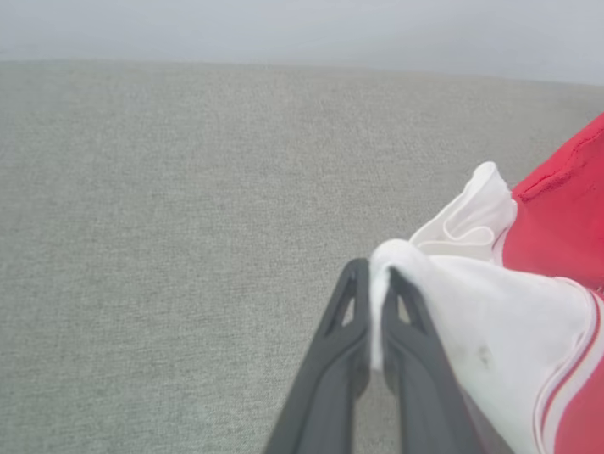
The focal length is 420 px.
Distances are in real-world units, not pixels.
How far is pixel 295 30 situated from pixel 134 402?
0.534 meters

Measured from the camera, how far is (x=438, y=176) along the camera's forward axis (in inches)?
13.12

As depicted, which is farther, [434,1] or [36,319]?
[434,1]

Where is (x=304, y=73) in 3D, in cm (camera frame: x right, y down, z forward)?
(0.4, -15.7, 43.9)

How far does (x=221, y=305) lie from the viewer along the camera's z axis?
26.0cm

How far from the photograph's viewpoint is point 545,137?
0.380 meters

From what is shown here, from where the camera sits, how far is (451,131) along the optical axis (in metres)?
0.378

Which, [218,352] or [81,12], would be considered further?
[81,12]

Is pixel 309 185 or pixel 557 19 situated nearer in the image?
pixel 309 185

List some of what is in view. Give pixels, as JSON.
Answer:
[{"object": "white sleeve", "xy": [496, 331]}]

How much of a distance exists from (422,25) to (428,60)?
5.9 cm

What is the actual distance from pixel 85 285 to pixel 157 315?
4.8 centimetres

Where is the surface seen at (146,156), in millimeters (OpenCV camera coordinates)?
(-113, -52, 342)

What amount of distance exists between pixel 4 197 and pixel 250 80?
0.222 meters

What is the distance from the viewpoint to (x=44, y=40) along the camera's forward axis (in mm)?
620

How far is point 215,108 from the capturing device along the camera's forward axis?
390 millimetres

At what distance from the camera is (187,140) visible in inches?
14.01

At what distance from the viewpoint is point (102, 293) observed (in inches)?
10.46
